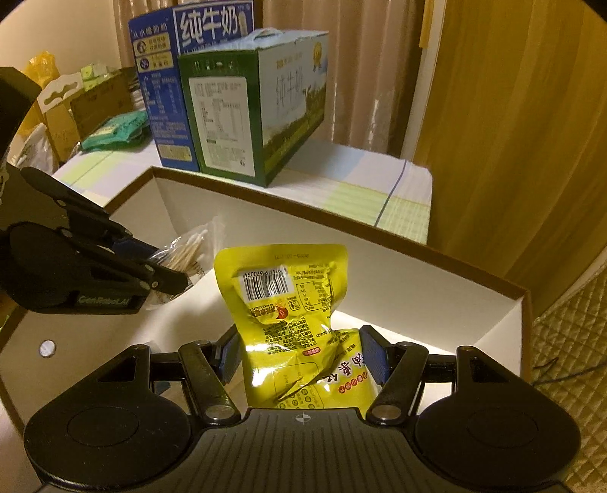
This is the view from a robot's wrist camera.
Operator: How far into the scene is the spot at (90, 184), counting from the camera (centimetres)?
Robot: ~44 centimetres
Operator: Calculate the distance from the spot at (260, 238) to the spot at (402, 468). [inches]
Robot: ~9 inches
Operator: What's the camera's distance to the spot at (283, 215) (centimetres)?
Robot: ~21 centimetres
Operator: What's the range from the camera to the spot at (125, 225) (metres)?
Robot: ~0.24 metres
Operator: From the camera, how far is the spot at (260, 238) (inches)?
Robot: ~10 inches
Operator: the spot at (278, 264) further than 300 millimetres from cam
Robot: No
